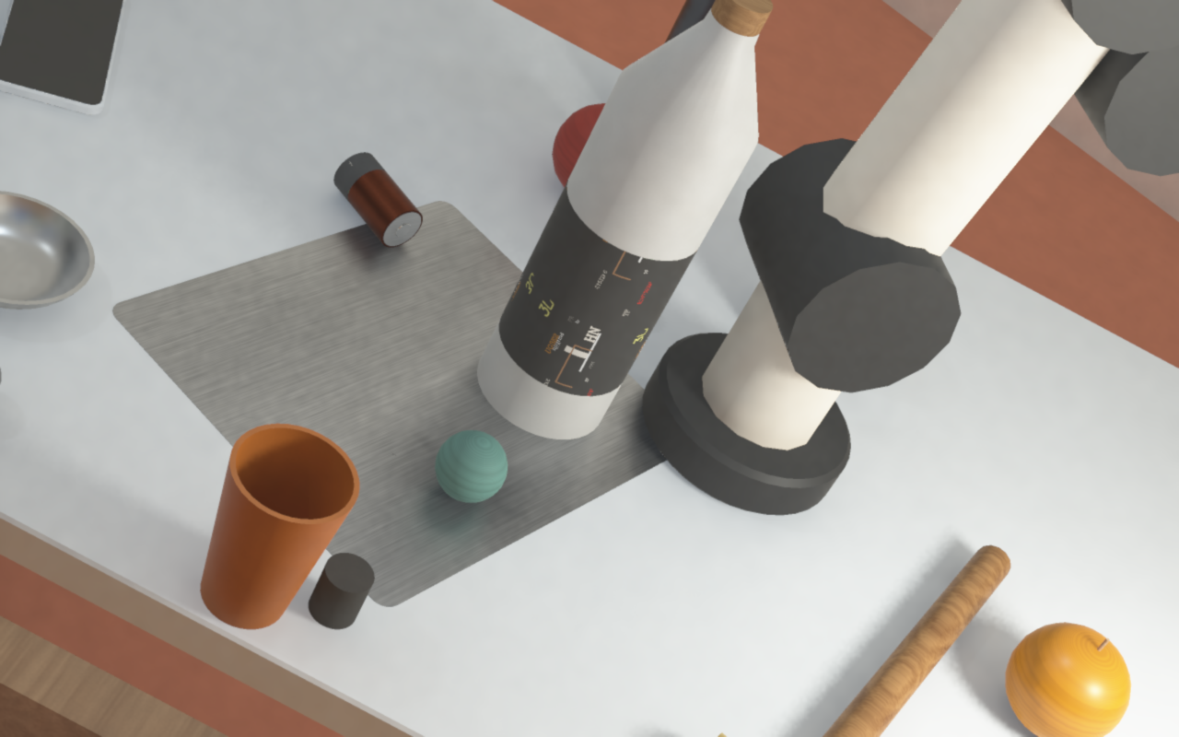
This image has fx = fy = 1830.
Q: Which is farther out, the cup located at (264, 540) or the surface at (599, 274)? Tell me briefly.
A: The surface at (599, 274) lies farther out.
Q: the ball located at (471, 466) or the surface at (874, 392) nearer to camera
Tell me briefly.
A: The ball located at (471, 466) is closer.
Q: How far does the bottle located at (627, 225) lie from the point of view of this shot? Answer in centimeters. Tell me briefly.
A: Looks like 104.9 centimetres.
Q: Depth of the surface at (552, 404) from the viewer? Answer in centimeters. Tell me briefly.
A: The surface at (552, 404) sits about 113.8 centimetres away.
